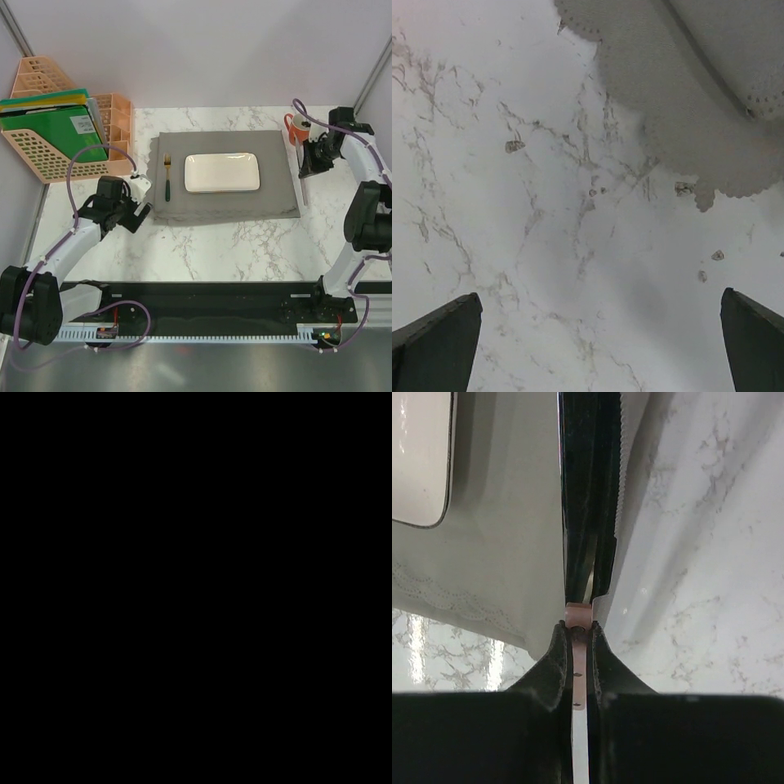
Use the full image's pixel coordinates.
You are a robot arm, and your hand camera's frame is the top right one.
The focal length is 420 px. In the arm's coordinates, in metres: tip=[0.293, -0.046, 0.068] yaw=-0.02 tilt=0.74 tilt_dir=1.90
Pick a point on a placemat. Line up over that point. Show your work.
Placemat: at (705, 89)
Going straight down, the gripper lands at: (635, 268)
Offset right in the image ≈ 0.030 m
Offset up in the image ≈ 0.078 m
Image right, in the arm's axes = (cos(yaw), sin(yaw)) = (cos(-0.02), sin(-0.02)) = (1.000, -0.020)
Image up, in the arm's axes = (-sin(yaw), cos(yaw)) = (0.020, 1.000)
Move = offset right · image right + offset up · image up = 0.030 · (1.000, -0.020) + 0.078 · (0.020, 1.000) = (0.032, 0.077) m
New position = tip + move = (0.293, -0.046) + (0.032, 0.077) = (0.325, 0.031) m
Length of the move = √(0.032² + 0.077²) = 0.083 m
Lined up already (within 0.02 m)? 0.083 ≥ 0.02, so no
